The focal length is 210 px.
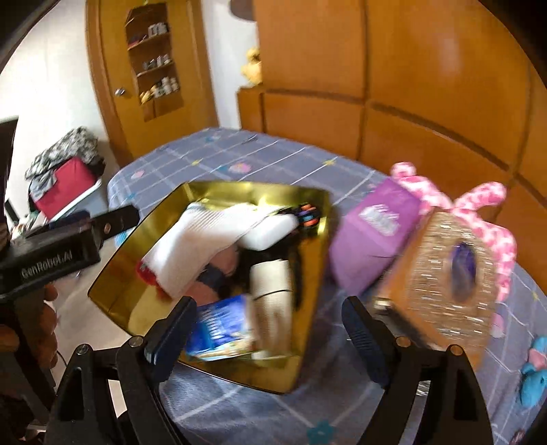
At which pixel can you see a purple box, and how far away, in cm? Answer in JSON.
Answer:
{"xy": [373, 236], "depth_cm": 17.0}

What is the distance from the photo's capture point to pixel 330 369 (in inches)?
6.88

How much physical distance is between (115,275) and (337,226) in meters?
0.35

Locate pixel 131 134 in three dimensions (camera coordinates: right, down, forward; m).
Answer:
(-1.146, -0.875, 1.314)

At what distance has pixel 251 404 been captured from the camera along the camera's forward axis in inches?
6.31

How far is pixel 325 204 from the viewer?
0.30 m

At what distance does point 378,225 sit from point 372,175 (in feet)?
1.01

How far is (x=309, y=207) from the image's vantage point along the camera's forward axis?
1.001ft

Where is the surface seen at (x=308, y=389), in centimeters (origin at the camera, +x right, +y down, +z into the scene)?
(3.8, 14.5, 16.2)

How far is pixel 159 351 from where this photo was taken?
0.214 ft

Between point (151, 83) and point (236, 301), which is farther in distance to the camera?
point (151, 83)

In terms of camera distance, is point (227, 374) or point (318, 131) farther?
point (318, 131)

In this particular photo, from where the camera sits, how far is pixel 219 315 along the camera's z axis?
172 mm

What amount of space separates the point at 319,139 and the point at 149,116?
1.72 metres

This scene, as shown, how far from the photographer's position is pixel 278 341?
0.17m

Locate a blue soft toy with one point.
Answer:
[533,377]

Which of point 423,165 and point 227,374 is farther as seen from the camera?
point 423,165

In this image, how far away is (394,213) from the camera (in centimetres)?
18.6

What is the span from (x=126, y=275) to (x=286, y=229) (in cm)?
25.0

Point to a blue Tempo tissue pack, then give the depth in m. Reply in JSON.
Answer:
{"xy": [222, 325], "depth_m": 0.166}

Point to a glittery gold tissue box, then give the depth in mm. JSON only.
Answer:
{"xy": [444, 274], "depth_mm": 123}
